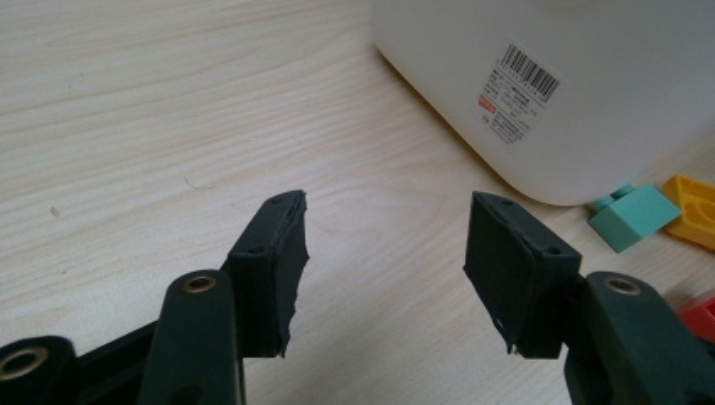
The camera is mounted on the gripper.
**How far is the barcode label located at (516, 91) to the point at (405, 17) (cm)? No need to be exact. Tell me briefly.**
Roughly 7 centimeters in a straight line.

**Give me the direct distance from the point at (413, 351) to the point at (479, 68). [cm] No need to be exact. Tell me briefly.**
12 centimeters

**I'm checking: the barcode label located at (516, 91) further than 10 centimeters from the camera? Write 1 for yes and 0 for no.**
1

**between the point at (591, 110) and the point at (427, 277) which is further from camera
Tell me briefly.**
Looks like the point at (427, 277).

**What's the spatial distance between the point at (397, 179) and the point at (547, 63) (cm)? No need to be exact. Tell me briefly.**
Around 8 centimeters, point to point.

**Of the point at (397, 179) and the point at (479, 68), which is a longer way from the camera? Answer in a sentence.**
The point at (397, 179) is the farther one.

